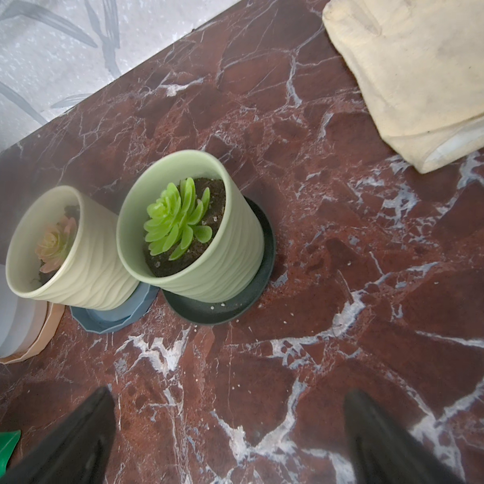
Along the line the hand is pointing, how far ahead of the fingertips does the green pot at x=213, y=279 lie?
about 0.111 m
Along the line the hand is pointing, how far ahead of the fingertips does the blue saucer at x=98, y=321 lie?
about 0.185 m
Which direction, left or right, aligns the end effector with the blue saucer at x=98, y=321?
left
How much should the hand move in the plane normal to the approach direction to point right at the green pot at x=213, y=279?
left: 0.012 m and down: 0.027 m
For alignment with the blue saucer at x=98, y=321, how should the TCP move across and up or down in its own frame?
left: 0.154 m and down: 0.132 m
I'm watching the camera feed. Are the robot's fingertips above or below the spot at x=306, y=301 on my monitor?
below
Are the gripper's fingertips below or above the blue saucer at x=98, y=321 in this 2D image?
below
